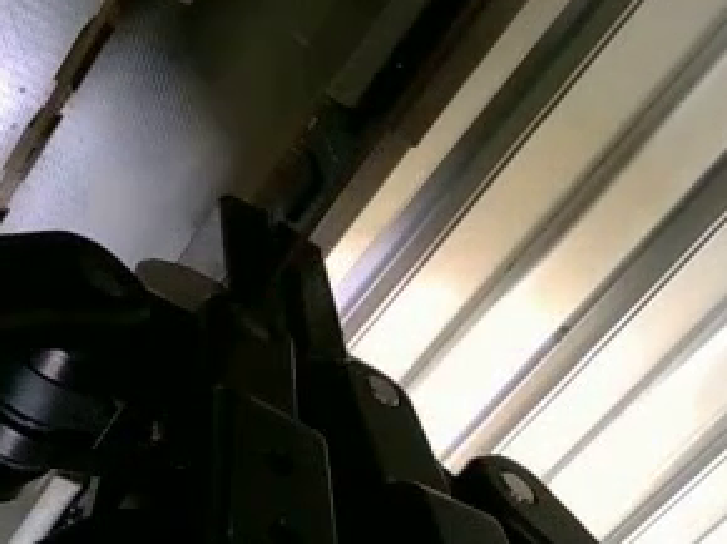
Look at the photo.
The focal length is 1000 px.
**Question:** How far is the spot at (587,61) from me, looking through this camera?
**Answer:** 16.5 centimeters.

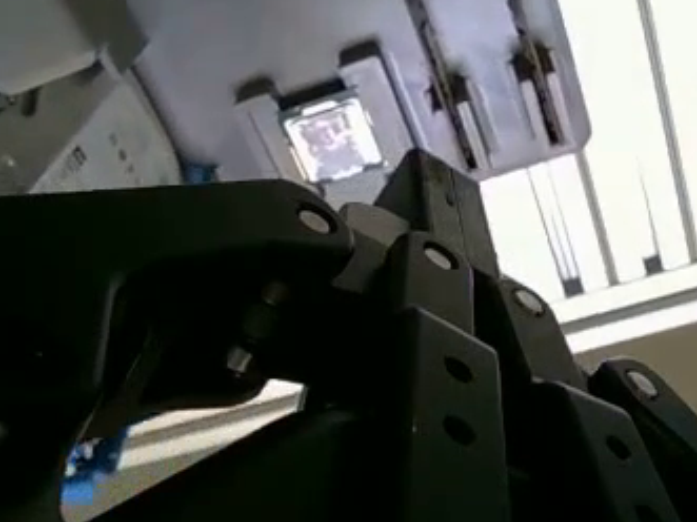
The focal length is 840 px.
**Question:** How far is the spot at (116,198) from me, looking through this camera?
**Answer:** 9.8 centimeters.

